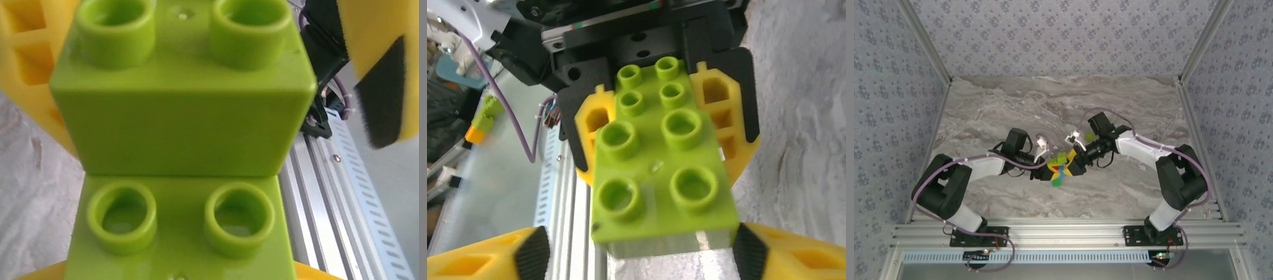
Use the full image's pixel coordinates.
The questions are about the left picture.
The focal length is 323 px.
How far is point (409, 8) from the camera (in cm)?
6.3
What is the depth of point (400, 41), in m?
0.066
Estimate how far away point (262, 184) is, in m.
0.056
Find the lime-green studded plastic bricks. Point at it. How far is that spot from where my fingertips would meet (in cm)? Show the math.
Where the fingertips would meet: at (177, 266), depth ≈ 9.3 cm
Lime-green studded plastic bricks: at (181, 87), depth ≈ 4.3 cm
Forward = object depth - fingertip depth = 4.3 - 9.3 = -5.0 cm
Right of the fingertips ≈ 0.0 cm
Down from the fingertips ≈ -4.3 cm
Straight-line distance = √(forward² + right² + down²) = √((-5.0)² + 0.0² + (-4.3)²) = 6.6 cm
